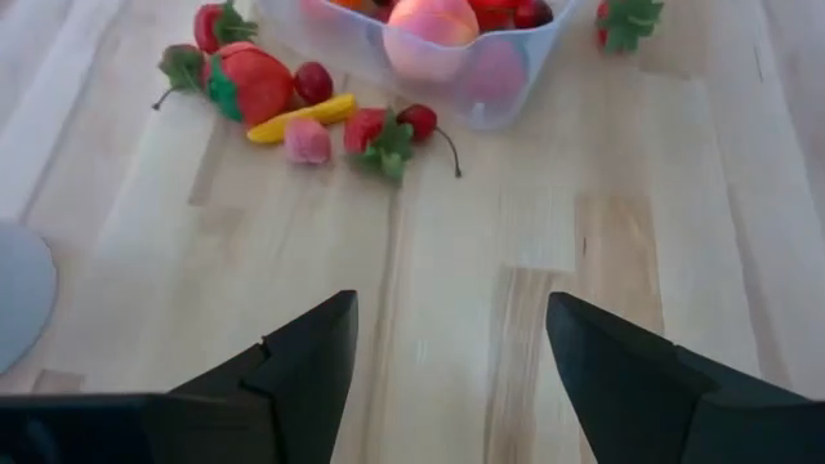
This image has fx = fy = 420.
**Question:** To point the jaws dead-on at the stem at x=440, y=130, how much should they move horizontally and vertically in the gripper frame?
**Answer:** Right 4 mm and up 29 mm.

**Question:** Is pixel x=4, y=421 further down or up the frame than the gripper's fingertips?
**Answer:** Down.

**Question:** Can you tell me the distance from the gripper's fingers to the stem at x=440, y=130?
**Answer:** 165 mm.

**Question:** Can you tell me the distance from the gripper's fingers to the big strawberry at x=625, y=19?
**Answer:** 244 mm.

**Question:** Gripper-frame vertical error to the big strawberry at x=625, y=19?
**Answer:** Up 94 mm.

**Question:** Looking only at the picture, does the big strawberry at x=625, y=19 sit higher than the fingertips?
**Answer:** Yes.

